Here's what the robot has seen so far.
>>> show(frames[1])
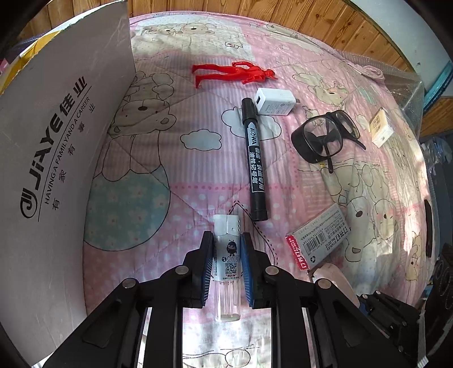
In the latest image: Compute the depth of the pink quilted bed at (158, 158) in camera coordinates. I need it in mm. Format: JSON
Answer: {"result_mm": 149}
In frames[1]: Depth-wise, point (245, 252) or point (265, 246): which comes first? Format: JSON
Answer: {"result": "point (245, 252)"}
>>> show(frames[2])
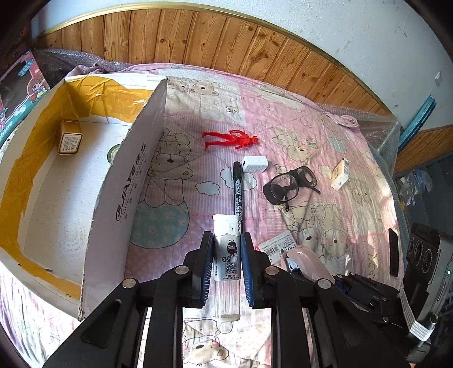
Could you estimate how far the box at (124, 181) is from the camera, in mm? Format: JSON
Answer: {"result_mm": 161}
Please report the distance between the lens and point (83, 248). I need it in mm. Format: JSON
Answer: {"result_mm": 180}
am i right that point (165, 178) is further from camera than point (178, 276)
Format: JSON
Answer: {"result": true}
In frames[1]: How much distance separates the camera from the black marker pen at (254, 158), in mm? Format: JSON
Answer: {"result_mm": 156}
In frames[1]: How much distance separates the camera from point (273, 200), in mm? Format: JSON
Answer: {"result_mm": 157}
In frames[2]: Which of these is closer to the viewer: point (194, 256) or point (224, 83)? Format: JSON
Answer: {"result": "point (194, 256)"}
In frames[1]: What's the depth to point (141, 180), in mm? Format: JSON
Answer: {"result_mm": 141}
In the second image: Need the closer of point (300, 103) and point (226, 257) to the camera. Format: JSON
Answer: {"result": "point (226, 257)"}
